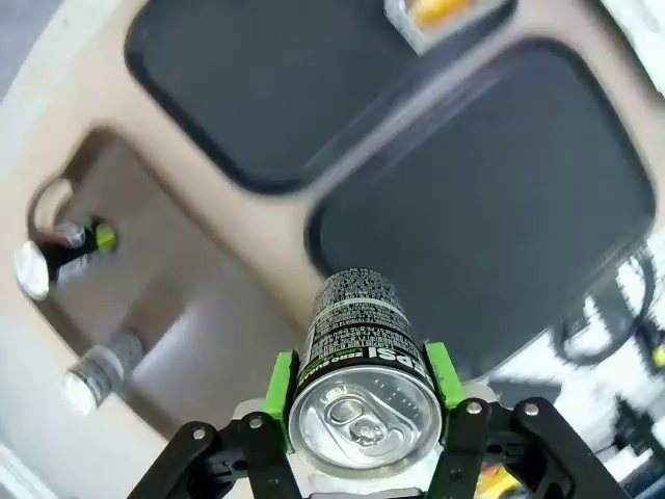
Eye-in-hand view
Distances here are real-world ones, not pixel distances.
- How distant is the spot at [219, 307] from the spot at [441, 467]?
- around 35 centimeters
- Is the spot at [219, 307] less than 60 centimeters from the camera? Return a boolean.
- true
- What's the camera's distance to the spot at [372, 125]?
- around 32 centimeters
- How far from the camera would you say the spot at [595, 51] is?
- around 27 centimeters
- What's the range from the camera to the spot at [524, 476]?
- around 8 centimeters
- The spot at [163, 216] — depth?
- around 36 centimeters
